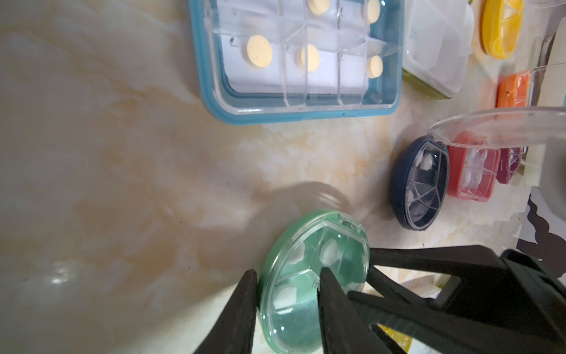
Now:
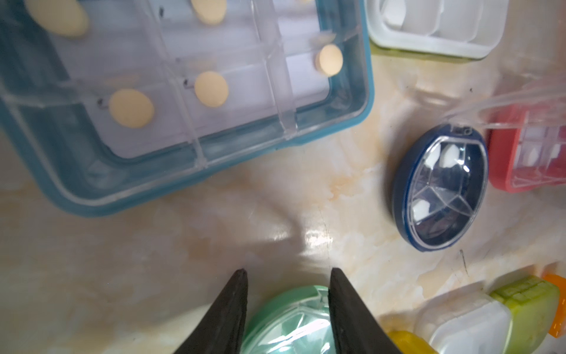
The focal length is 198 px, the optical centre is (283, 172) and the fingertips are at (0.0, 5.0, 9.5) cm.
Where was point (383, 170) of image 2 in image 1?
[387, 162]
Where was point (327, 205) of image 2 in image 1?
[350, 179]
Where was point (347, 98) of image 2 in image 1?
[380, 96]
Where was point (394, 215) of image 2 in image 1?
[393, 196]
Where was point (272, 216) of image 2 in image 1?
[316, 176]
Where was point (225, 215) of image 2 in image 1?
[285, 165]
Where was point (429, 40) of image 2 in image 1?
[427, 73]
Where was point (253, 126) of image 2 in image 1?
[323, 96]
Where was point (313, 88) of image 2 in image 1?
[359, 84]
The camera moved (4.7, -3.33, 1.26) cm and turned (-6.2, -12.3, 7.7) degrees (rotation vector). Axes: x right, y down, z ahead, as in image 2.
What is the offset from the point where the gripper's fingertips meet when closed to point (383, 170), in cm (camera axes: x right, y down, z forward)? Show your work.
Same point in image 1: (387, 162)
Lens distortion: small
Without the rotation = (387, 162) rotated by (6.2, 12.3, -7.7) degrees = (447, 117)
Shift in x = 447 - 383 = 64 px
Pixels from centre = 447 - 283 = 164 px
Depth = (focal length * move right - pixels from centre * move ahead) / shift = (198 * 4.7 - 164 * 1.26) / 64 = (930.6 - 206.64) / 64 = 723.96 / 64 = 11.3 cm
Right of the camera = (x - centre x) * depth / focal length = (383 - 283) * 11.3 / 198 = 5.7 cm
Down from the camera = (y - centre y) * depth / focal length = (170 - 172) * 11.3 / 198 = -0.1 cm
From the fingertips = (right, down, depth) - fingertips = (5.7, -0.1, 11.3) - (0.0, 5.0, 9.5) = (5.7, -5.1, 1.8) cm
If I closed now, would that point be between the fingertips? no
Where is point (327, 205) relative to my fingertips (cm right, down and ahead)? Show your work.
Same point in image 1: (350, 179)
Lens distortion: small
Without the rotation = (350, 179) rotated by (6.2, 12.3, -7.7) degrees = (401, 144)
Shift in x = 401 - 327 = 74 px
Pixels from centre = 401 - 283 = 118 px
Depth = (focal length * move right - pixels from centre * move ahead) / shift = (198 * 4.7 - 118 * 1.26) / 74 = (930.6 - 148.68) / 74 = 781.92 / 74 = 10.6 cm
Right of the camera = (x - centre x) * depth / focal length = (327 - 283) * 10.6 / 198 = 2.4 cm
Down from the camera = (y - centre y) * depth / focal length = (205 - 172) * 10.6 / 198 = 1.8 cm
From the fingertips = (right, down, depth) - fingertips = (2.4, 1.8, 10.6) - (0.0, 5.0, 9.5) = (2.4, -3.2, 1.1) cm
If I closed now, would that point be between the fingertips? no
